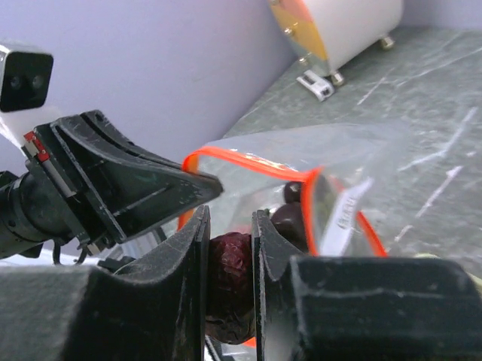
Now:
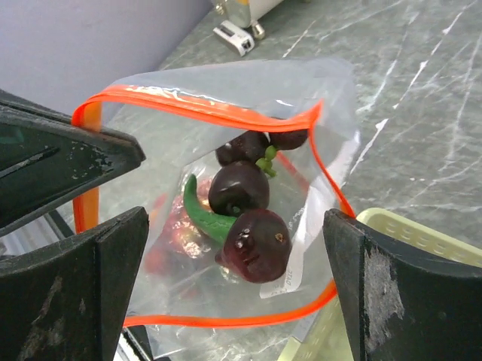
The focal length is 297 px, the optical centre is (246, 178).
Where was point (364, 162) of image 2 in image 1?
[432, 208]
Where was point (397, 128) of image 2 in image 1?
[470, 176]
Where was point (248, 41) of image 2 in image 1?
[326, 89]
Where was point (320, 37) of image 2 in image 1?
[397, 83]
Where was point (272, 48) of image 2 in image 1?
[349, 94]
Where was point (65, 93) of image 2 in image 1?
[175, 132]
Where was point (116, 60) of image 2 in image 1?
[215, 105]
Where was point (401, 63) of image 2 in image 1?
[480, 110]
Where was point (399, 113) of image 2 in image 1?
[474, 160]
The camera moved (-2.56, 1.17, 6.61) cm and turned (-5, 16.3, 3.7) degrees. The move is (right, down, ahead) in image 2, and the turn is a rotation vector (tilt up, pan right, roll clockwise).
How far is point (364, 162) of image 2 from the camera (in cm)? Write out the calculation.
Match in image 1: (432, 208)
Lens distortion: small
Corrected for the turn = (432, 208) rotated by (5, -16.3, -3.7) degrees = (330, 172)
Parallax in x = 330 - 364 = -34 px
Pixels from centre = 330 - 246 = 84 px
Depth = (focal length * move right - pixels from centre * move ahead) / parallax = (297 * (-2.56) - 84 * 6.61) / (-34) = (-760.32 - 555.24) / (-34) = -1315.56 / (-34) = 38.7 cm
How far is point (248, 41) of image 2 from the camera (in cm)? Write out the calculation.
Match in image 1: (326, 89)
Lens distortion: small
Corrected for the turn = (326, 89) rotated by (5, -16.3, -3.7) degrees = (234, 61)
Parallax in y = 61 - 41 = 20 px
Pixels from centre = 61 - 178 = -117 px
Depth = (focal length * move down - pixels from centre * move ahead) / parallax = (297 * 1.17 - (-117) * 6.61) / 20 = (347.49 - (-773.37)) / 20 = 1120.86 / 20 = 56.0 cm
